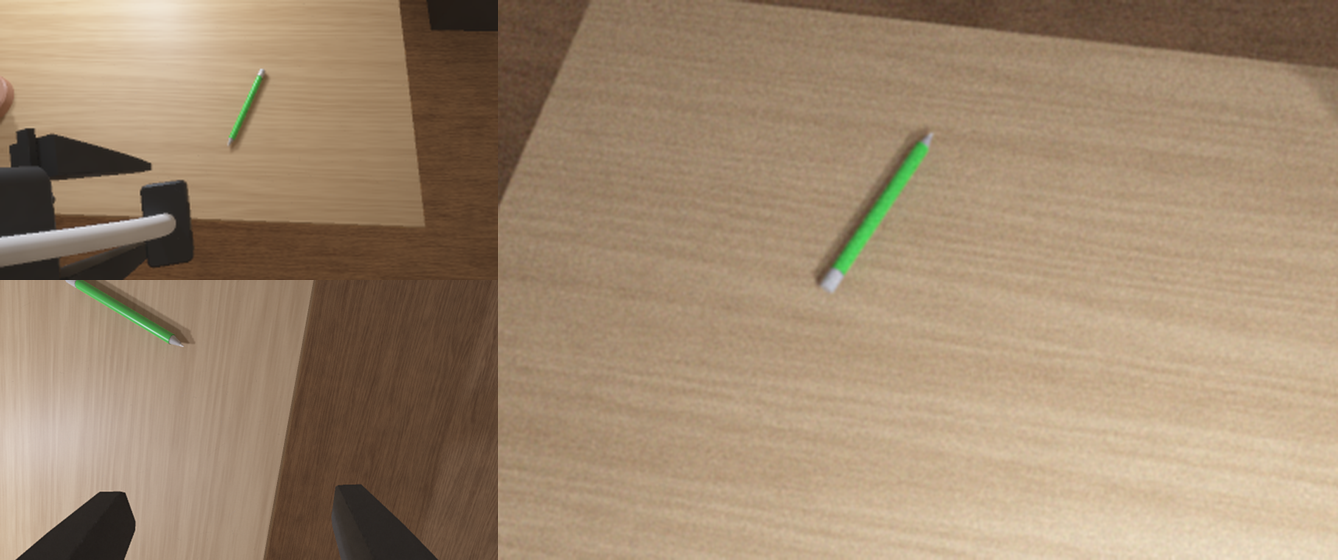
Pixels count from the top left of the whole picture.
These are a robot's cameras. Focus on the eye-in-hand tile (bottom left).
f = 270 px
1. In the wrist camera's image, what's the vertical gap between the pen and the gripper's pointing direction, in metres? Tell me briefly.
Target offset 0.030m up.
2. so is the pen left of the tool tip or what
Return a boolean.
True
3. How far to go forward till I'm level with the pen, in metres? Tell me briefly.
Roughly 0.221m.
